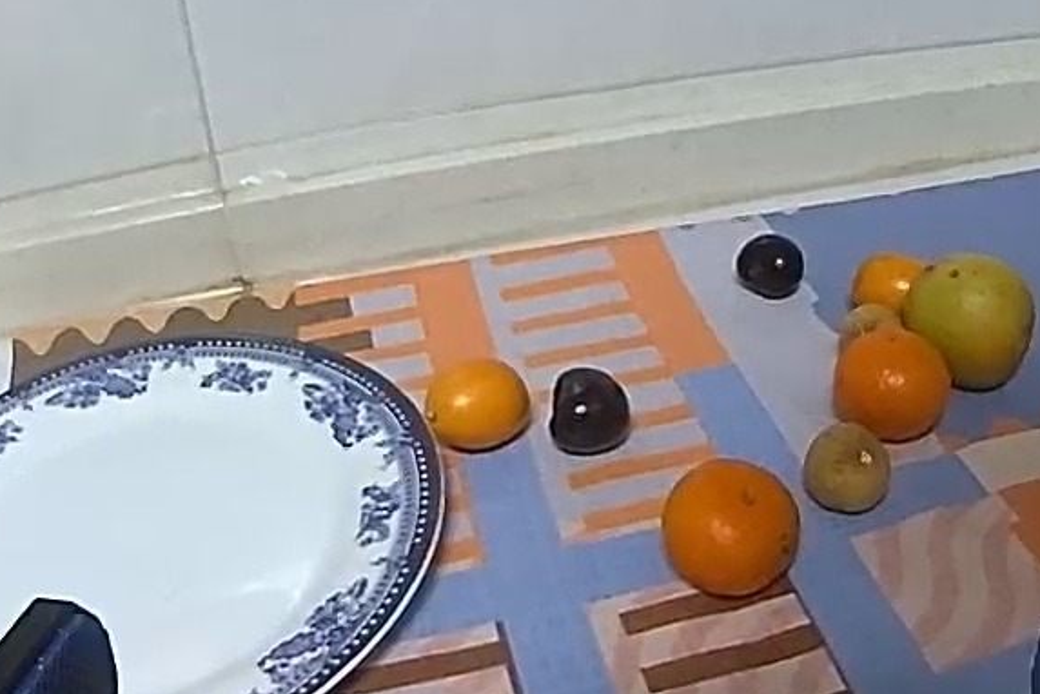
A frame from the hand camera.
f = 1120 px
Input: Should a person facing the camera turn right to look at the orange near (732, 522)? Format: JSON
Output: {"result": "no"}
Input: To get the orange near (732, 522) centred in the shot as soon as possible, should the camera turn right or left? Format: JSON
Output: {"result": "right"}
